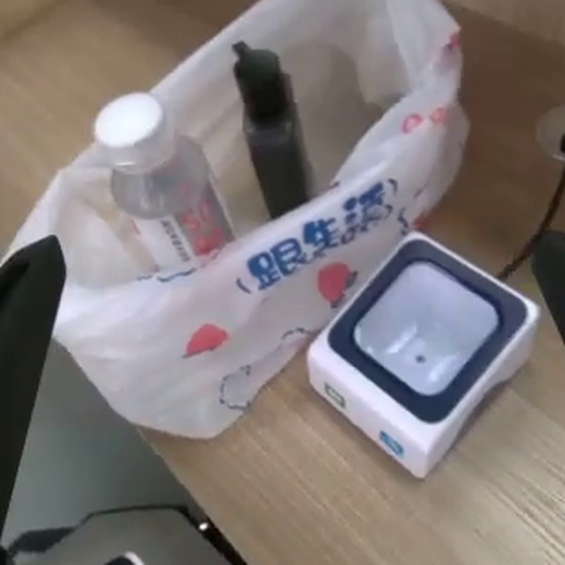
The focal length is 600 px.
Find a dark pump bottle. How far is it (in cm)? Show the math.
Pixel: (274, 131)
Edges: (245, 132), (298, 119)
Size in the image = √((298 − 245)² + (132 − 119)²) = 55 px
Actual size ≈ 3.8 cm
Depth = focal length × actual size ÷ size in the image = 600 × 3.8 ÷ 55 = 41.5 cm
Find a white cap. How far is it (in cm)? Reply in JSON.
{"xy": [134, 123], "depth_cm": 29.7}
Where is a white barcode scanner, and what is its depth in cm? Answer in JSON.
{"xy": [424, 345], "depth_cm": 34.5}
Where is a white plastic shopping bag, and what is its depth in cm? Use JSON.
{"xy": [213, 353], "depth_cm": 36.6}
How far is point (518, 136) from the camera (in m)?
0.482
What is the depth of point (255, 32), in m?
0.419
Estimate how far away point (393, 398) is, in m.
0.336
